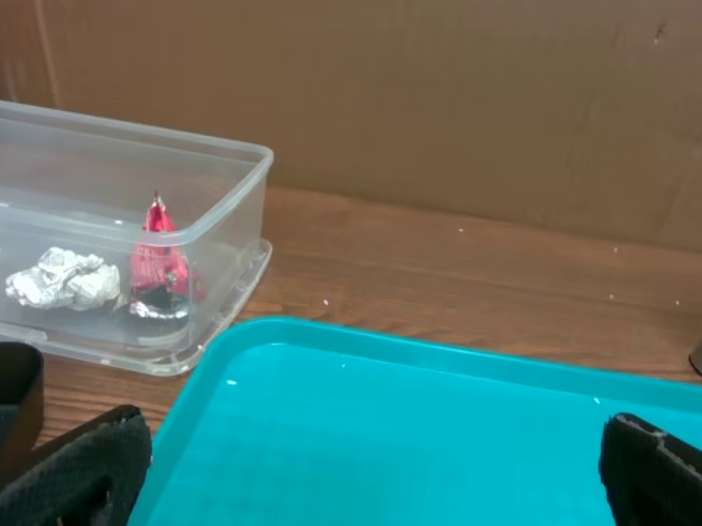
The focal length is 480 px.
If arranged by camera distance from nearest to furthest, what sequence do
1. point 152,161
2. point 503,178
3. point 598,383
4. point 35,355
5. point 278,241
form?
point 35,355 → point 598,383 → point 152,161 → point 278,241 → point 503,178

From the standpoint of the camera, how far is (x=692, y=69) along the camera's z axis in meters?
0.497

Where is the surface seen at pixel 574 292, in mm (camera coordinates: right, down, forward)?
(229, 31, 474)

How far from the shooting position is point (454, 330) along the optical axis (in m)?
0.397

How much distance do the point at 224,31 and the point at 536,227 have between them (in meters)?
0.442

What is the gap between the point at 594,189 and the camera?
1.884 feet

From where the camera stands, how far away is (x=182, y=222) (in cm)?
46.8

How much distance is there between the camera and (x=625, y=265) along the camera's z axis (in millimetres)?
539

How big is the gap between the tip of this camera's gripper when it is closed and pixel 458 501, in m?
0.202

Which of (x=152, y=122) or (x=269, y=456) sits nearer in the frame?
(x=269, y=456)

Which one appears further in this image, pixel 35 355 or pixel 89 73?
pixel 89 73

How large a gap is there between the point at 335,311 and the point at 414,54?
310 millimetres

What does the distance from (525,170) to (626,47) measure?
0.543 feet

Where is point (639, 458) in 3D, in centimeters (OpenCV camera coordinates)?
(5.0, 3.4, 7.9)

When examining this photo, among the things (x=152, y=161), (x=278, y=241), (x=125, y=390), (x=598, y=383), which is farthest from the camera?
(x=278, y=241)

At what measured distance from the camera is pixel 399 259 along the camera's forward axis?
0.493 metres

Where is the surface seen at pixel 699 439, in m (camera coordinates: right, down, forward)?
(0.245, 0.124, 0.317)

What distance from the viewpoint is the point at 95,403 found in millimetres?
298

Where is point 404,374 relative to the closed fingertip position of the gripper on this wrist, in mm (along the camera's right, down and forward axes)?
(35, 48, 250)

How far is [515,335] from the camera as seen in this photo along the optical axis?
0.403 metres

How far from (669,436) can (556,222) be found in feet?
1.874

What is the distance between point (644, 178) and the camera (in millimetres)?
561

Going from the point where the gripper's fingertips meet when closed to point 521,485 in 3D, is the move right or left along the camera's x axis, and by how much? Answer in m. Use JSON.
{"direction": "right", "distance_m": 0.096}

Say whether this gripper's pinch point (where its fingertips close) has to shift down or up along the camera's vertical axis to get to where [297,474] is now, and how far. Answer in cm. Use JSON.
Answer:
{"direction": "down", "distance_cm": 8.4}

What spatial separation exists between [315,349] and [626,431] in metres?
0.283

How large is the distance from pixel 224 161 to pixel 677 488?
0.408 meters

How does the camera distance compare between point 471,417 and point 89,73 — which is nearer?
point 471,417
